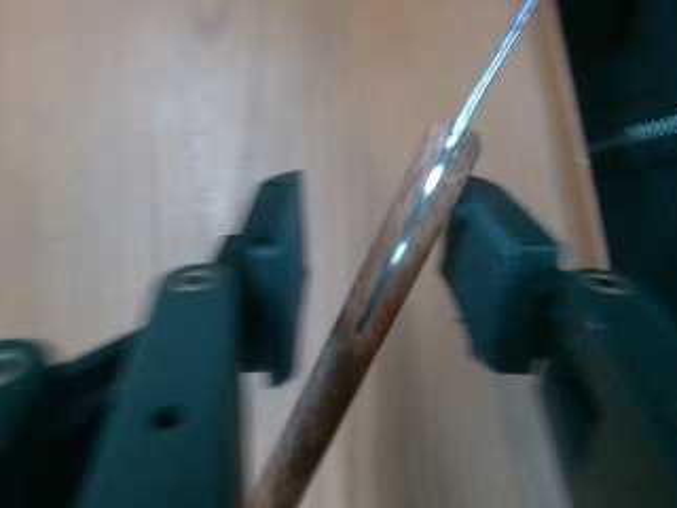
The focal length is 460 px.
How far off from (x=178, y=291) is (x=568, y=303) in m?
0.065

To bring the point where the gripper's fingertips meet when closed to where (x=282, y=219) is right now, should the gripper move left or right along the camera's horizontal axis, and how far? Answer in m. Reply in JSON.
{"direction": "left", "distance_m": 0.017}

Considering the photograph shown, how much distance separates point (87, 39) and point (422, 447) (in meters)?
0.220

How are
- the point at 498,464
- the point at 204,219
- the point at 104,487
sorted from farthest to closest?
the point at 204,219
the point at 498,464
the point at 104,487

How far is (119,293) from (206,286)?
12.1 centimetres

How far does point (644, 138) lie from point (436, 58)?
8.6 centimetres

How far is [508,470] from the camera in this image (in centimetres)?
16.0

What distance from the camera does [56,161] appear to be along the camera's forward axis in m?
0.193

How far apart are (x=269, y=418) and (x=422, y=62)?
0.155 m

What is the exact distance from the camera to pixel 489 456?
0.161 metres

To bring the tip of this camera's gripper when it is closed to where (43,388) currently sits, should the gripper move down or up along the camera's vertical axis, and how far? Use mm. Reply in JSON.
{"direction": "down", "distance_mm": 23}

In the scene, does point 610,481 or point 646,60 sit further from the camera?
point 646,60

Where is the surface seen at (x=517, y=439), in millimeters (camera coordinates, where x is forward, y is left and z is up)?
(162, -64, -66)

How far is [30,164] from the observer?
193 mm

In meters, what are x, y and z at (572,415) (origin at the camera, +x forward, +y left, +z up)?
(0.075, -0.038, -0.027)

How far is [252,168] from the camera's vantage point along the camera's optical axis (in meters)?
0.188

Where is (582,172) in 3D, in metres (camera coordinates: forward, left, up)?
(0.172, -0.092, 0.031)

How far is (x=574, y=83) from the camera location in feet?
0.609

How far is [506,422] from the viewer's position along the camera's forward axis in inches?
6.42

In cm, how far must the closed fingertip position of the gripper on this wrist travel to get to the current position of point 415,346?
7.7

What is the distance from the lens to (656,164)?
168 millimetres

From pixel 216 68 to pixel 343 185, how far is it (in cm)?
7.7

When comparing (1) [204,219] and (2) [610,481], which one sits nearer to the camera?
(2) [610,481]

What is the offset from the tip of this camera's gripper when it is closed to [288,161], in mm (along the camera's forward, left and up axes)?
(80, 26, 33)

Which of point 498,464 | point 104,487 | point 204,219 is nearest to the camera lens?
point 104,487

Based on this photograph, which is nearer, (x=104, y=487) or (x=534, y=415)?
(x=104, y=487)

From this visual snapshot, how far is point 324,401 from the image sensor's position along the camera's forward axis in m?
0.095
